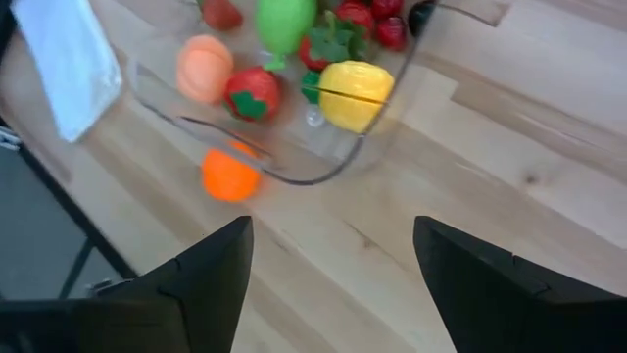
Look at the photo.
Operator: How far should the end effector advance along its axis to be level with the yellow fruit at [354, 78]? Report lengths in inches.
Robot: 4.9 in.
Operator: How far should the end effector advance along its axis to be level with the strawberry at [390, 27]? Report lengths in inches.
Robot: 6.1 in.
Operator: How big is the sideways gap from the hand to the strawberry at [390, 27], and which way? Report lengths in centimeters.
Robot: 4.5 cm to the right.
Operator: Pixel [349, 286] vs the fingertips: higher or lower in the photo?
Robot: Lower.
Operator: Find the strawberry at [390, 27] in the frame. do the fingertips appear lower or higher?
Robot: Lower.
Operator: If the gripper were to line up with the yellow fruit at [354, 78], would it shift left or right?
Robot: Right.
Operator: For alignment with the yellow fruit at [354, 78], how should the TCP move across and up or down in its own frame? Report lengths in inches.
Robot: 0.6 in to the right / 1.7 in up.
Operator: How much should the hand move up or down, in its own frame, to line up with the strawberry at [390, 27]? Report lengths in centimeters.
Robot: 7.6 cm up.
